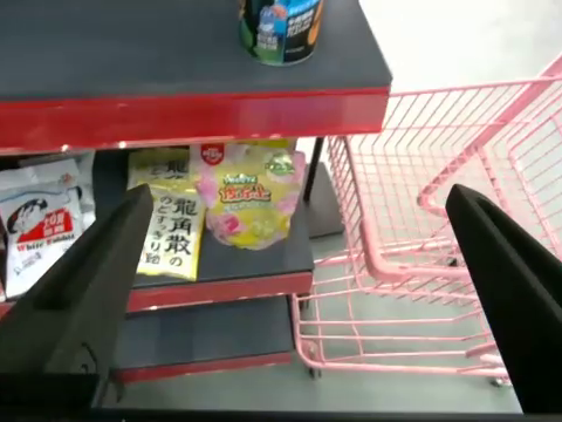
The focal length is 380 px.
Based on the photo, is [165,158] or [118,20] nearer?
[118,20]

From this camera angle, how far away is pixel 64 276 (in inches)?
3.24

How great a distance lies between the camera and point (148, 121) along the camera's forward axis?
0.975 feet

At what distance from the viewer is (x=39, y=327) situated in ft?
0.23

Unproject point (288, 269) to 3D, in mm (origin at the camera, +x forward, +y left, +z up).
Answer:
(673, -13, -103)

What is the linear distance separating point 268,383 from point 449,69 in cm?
160.4

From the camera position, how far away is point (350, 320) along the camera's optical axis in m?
1.11

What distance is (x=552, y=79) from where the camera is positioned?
0.65m

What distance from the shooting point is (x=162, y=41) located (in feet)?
1.04

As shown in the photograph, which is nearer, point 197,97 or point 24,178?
point 197,97

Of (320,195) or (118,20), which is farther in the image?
(320,195)

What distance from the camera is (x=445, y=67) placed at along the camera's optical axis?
182.7cm

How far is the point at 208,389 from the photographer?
3.346ft

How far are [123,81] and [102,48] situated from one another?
0.155ft

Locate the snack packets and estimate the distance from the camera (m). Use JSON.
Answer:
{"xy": [176, 223], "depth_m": 0.673}

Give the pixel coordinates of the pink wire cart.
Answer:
[481,90]

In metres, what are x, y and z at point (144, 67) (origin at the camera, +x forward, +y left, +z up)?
(0.299, 0.108, 0.113)

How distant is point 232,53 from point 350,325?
0.94 meters

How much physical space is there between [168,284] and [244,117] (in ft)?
1.37
